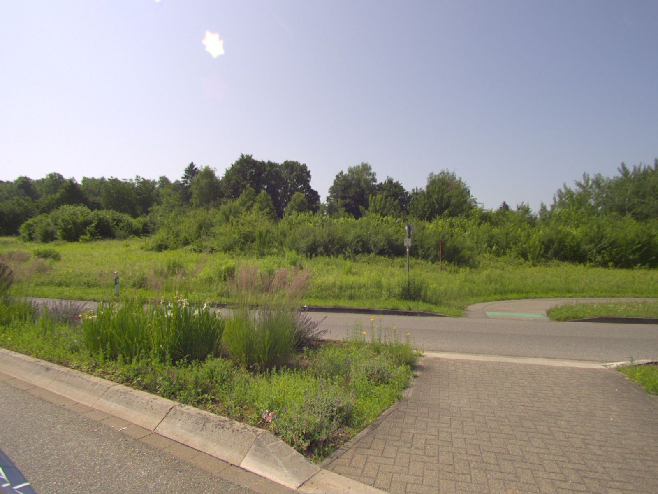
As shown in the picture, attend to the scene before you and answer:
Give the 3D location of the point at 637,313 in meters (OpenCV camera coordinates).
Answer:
(7.88, 1.65, 10.82)

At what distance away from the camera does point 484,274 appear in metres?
19.4

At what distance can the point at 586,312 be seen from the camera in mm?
11455

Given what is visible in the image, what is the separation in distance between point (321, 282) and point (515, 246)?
16847 mm

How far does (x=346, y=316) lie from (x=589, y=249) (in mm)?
19901

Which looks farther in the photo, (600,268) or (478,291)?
(600,268)

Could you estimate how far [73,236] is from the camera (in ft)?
140

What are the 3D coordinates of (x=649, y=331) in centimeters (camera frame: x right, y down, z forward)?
(676, 172, 893)

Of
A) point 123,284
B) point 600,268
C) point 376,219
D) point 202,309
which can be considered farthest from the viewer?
point 376,219

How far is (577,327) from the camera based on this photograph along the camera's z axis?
9.47m

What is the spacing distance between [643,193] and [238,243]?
2320 inches

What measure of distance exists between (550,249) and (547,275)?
15.8ft

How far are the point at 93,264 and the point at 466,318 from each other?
71.6 feet

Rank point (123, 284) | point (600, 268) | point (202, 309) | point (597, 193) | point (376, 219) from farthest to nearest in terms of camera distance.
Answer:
point (597, 193)
point (376, 219)
point (600, 268)
point (123, 284)
point (202, 309)

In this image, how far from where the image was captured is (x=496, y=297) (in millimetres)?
16927

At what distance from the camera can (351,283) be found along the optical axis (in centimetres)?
1476

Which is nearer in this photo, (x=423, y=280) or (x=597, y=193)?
(x=423, y=280)

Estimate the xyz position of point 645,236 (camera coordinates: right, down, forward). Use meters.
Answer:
(18.34, -0.58, 24.59)

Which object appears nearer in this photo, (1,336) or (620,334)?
(1,336)

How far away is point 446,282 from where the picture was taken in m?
19.0

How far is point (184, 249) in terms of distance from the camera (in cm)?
3244

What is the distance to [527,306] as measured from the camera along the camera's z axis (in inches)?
578

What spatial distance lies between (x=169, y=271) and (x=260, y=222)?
1800 centimetres
